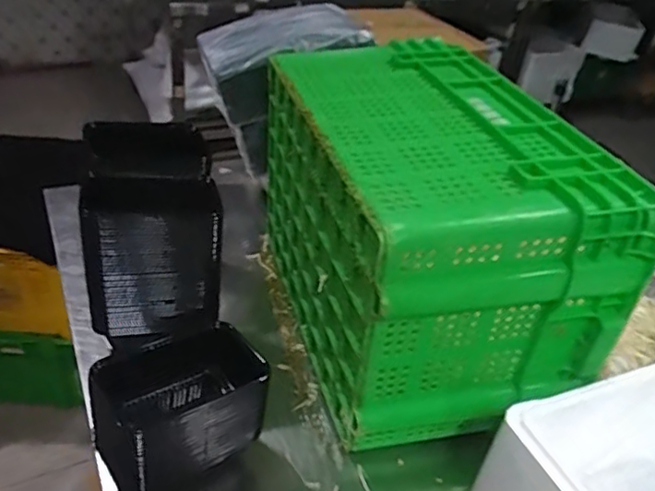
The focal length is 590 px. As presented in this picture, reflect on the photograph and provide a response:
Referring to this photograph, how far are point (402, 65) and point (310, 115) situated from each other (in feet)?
0.814

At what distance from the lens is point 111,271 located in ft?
2.591

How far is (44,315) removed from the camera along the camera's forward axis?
1550 mm

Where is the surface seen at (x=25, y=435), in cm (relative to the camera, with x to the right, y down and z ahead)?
(-87.6, 54.9, 165.8)

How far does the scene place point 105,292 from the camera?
31.55 inches

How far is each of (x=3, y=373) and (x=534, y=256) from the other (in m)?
1.538

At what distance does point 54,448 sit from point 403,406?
1258mm

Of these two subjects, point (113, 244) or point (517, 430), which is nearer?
point (517, 430)

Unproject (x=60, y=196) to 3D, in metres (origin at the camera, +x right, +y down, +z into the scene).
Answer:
(-0.571, -0.105, 1.251)

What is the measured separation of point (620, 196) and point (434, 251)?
222 mm

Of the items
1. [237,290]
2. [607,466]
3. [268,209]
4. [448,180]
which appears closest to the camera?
[448,180]

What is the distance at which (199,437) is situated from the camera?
24.89 inches

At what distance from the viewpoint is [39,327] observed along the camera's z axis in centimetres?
157.6

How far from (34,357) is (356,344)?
1.237 metres

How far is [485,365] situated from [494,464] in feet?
0.449

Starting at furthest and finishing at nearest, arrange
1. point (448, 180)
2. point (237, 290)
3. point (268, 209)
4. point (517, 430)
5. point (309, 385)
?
1. point (237, 290)
2. point (268, 209)
3. point (309, 385)
4. point (448, 180)
5. point (517, 430)

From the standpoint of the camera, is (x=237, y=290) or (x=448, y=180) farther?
(x=237, y=290)

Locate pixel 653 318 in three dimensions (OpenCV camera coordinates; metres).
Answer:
(0.579, 0.131, 1.070)

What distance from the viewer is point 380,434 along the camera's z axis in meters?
0.766

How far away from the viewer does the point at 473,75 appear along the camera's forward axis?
916 mm

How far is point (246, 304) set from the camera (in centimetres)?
131.0

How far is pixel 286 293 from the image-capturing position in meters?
1.049
